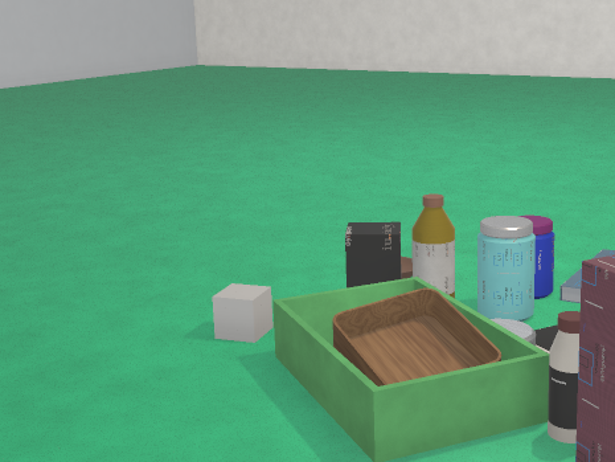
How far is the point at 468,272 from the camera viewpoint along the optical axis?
4.869 ft

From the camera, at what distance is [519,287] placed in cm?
123.7

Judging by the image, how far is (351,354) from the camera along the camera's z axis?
1.008 m

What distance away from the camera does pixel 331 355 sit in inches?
38.78

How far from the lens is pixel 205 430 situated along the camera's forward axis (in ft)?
3.253

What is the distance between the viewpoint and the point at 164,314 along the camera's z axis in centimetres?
135.1

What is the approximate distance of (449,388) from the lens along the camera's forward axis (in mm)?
917

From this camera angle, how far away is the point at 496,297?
48.99 inches

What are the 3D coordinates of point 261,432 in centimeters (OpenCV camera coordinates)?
(-4.8, 20.9, 98.2)

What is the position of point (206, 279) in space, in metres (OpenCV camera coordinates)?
(-0.160, 0.078, 1.501)

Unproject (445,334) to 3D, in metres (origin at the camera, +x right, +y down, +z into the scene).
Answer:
(0.158, 0.119, 1.073)

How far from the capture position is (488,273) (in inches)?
48.98

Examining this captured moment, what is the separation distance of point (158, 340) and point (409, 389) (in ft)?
1.502

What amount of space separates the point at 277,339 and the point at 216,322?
0.115 metres
